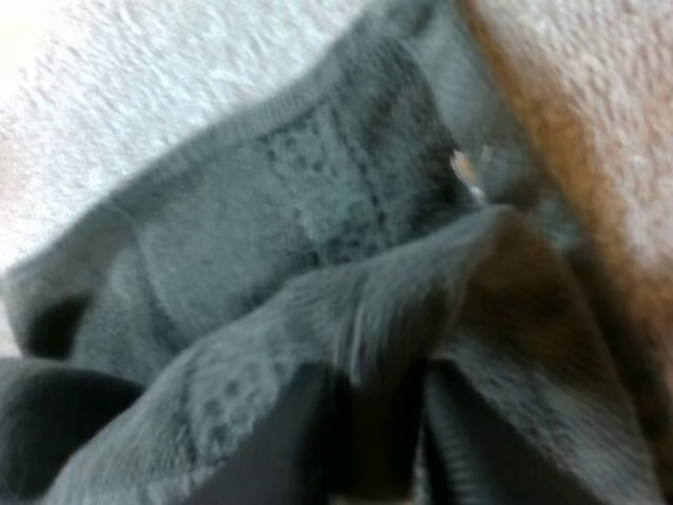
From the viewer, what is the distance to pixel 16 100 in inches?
9.96

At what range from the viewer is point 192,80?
0.630ft

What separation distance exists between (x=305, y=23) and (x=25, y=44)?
0.432ft

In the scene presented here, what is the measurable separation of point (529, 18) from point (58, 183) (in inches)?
7.64

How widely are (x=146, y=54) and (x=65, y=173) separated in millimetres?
72

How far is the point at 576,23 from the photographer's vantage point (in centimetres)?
12.5

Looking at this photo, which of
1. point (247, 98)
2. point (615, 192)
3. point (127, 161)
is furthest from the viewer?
point (127, 161)

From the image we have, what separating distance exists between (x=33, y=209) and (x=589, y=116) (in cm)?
22.9

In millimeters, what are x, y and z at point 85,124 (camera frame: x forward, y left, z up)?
(231, 92, 49)

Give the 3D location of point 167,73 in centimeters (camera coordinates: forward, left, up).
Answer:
(19.8, 5.4, 5.8)

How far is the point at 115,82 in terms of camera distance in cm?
21.4

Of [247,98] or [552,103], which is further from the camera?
[247,98]

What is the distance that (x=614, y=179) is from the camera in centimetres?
13.0

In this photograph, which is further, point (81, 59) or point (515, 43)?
point (81, 59)

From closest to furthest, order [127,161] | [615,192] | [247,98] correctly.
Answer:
[615,192] < [247,98] < [127,161]

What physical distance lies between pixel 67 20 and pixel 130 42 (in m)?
0.034

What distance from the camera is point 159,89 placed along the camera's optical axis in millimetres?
202

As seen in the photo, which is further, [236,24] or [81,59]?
[81,59]

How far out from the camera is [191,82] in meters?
0.193

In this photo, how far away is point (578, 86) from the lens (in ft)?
0.422

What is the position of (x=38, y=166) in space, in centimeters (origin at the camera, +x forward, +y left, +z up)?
(25.8, 12.2, 3.8)

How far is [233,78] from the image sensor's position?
18.3 centimetres

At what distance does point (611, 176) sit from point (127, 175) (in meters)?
0.145
